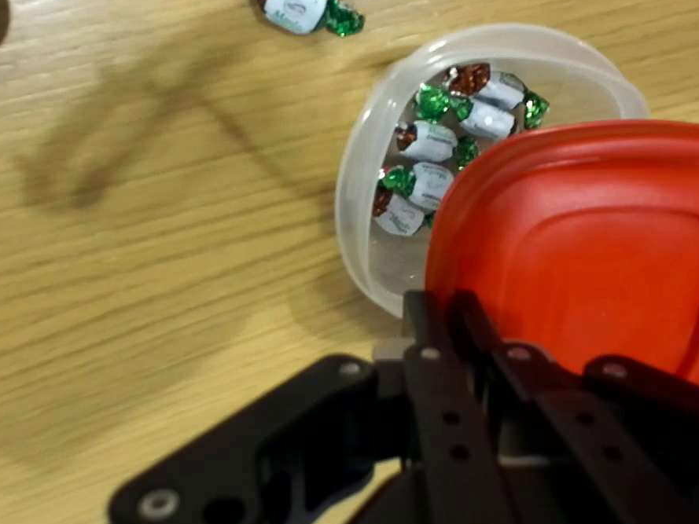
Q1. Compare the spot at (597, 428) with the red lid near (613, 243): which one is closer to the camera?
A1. the spot at (597, 428)

